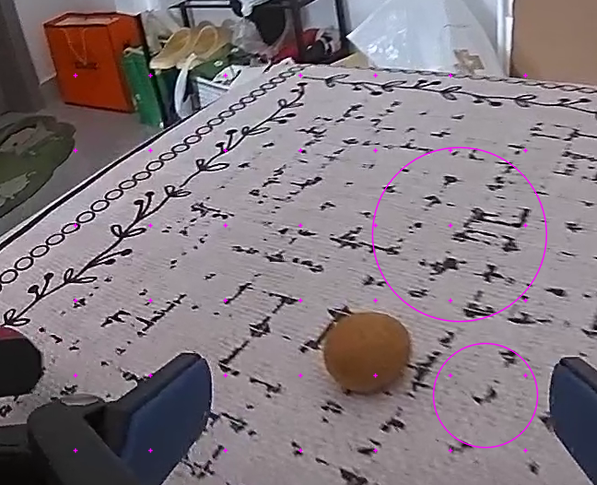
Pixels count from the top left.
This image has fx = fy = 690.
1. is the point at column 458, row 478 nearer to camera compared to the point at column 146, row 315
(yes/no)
Yes
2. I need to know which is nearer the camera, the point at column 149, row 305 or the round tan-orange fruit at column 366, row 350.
round tan-orange fruit at column 366, row 350
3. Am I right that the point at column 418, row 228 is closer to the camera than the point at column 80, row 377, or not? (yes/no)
No
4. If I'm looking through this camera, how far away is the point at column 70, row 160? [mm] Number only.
2169
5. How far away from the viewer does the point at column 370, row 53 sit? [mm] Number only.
1581
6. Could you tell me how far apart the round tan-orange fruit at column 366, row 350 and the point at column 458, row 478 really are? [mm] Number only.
49
